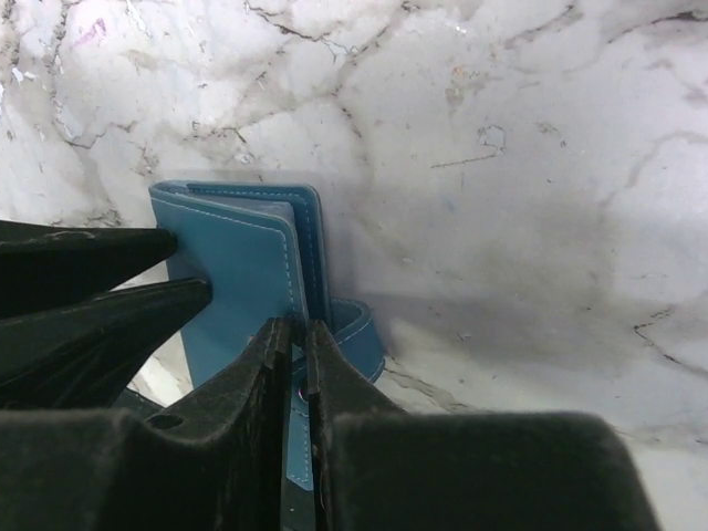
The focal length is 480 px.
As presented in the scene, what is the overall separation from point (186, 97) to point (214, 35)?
25mm

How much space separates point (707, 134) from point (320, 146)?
0.093m

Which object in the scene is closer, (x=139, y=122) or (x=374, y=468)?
(x=374, y=468)

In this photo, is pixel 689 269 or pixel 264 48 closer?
pixel 689 269

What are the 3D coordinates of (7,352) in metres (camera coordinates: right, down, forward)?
(-0.085, 0.021, 0.110)

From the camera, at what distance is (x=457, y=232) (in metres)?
0.137

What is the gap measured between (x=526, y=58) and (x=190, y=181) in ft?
0.402

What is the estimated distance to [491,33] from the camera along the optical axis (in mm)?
113

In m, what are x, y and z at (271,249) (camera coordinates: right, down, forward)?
(-0.025, -0.005, 0.144)

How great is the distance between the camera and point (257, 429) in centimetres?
8.5

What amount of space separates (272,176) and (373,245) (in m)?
0.041

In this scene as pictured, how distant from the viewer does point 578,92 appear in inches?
4.32

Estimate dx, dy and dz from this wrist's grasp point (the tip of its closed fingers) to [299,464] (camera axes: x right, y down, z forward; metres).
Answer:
(-0.003, 0.055, 0.029)

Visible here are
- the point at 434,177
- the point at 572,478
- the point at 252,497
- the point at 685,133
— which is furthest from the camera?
the point at 434,177

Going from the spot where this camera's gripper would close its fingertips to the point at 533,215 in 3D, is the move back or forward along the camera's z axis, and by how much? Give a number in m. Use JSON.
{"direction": "back", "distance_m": 0.023}

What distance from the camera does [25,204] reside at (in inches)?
9.85

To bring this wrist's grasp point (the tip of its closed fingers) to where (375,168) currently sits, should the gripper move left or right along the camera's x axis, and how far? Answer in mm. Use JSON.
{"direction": "right", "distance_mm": 24}

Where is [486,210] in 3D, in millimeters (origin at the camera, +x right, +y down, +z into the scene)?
(35, -15, 130)

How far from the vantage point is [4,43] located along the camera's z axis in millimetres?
202

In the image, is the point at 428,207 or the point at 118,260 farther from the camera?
the point at 118,260

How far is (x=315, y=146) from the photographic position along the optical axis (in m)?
0.147

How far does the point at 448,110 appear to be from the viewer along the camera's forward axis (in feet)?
0.408

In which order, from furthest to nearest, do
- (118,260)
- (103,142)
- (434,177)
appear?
(103,142) → (118,260) → (434,177)

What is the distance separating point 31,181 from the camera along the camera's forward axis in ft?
0.782

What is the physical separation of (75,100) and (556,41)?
18.5 centimetres

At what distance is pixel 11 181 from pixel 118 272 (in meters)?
0.140

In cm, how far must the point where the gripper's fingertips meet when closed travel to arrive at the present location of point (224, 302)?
3.8
